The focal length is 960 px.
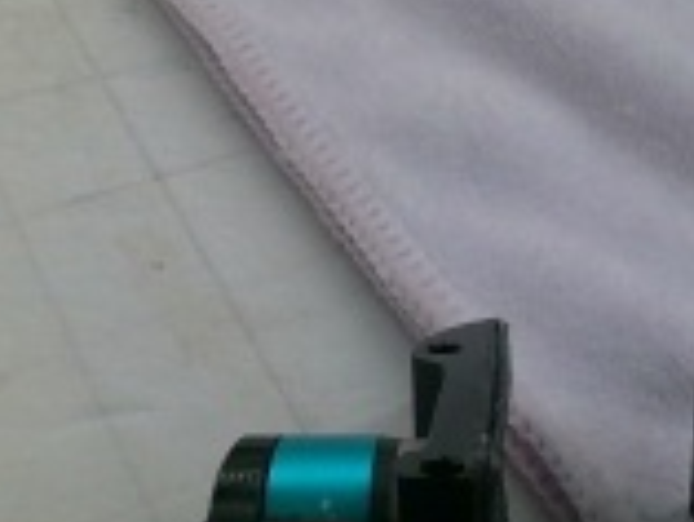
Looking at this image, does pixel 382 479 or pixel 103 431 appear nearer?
pixel 382 479

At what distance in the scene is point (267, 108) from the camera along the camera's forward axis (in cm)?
15.7

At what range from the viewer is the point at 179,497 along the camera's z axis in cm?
11.3

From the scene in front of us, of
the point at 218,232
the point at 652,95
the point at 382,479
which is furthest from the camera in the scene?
the point at 652,95

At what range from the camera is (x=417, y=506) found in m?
0.071

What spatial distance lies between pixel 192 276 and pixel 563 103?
70 millimetres

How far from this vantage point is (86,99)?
0.157 metres

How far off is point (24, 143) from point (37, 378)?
0.042 m

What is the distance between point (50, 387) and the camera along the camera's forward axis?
0.403 ft

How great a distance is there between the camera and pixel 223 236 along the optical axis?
140 millimetres

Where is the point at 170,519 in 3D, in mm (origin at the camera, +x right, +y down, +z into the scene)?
(-20, 29, 111)

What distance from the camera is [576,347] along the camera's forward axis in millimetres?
128

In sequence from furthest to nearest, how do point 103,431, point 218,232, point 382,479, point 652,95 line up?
1. point 652,95
2. point 218,232
3. point 103,431
4. point 382,479

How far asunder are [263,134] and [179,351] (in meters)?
0.042

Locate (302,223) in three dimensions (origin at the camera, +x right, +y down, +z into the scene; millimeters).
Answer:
(-6, -5, 142)

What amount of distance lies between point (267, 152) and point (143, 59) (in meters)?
0.028

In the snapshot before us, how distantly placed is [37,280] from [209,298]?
22 millimetres

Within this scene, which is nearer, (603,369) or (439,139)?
(603,369)

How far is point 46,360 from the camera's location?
0.125 metres

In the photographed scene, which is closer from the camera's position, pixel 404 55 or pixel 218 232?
pixel 218 232

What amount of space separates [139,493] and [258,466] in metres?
0.035

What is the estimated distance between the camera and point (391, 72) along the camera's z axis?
6.51 inches

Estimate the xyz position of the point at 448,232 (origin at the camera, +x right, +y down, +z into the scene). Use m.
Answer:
(0.015, -0.004, 0.142)
